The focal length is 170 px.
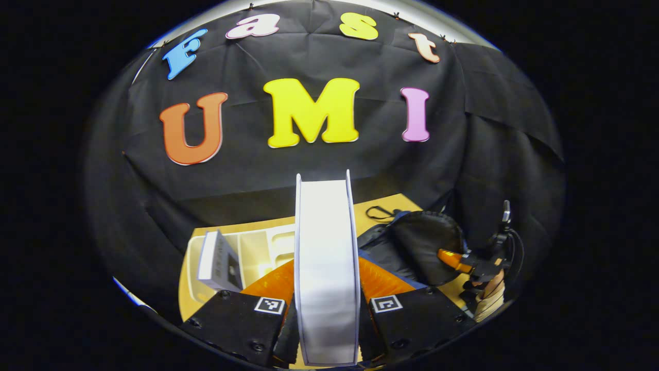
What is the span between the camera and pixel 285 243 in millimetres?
387

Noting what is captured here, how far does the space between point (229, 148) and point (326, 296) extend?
61.2 centimetres

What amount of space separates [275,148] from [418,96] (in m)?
0.713

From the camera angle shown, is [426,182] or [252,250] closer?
[252,250]

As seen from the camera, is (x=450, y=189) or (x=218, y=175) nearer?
(x=218, y=175)

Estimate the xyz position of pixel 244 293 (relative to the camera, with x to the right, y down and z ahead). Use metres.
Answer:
(-0.048, 0.069, 0.065)

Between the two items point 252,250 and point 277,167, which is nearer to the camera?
point 252,250

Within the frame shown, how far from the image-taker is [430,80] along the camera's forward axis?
0.538m

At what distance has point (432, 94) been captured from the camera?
0.582 metres

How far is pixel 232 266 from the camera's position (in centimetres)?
30.6

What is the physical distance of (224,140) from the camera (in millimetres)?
491

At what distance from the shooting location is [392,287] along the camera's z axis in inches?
3.24

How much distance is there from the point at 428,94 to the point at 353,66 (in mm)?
422

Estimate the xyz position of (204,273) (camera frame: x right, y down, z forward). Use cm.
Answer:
(-22.5, 17.7, 19.0)

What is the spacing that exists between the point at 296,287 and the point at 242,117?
60.8 centimetres

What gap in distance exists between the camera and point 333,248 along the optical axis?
113mm

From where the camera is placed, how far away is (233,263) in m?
0.320
